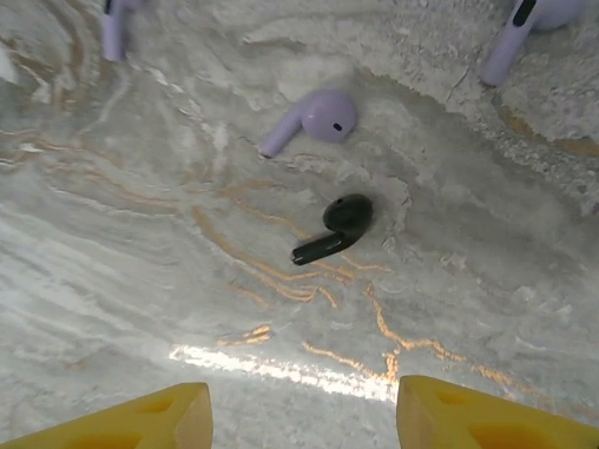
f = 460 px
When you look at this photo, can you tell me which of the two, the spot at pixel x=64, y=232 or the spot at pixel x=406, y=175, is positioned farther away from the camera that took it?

spot at pixel x=64, y=232

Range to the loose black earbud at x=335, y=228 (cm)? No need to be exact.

14

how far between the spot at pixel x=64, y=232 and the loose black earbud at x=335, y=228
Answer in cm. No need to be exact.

12

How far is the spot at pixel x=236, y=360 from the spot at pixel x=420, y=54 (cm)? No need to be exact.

12

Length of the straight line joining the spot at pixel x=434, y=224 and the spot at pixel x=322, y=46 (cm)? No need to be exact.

7

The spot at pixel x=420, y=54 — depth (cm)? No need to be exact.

14

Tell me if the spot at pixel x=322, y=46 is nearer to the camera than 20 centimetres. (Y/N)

Y

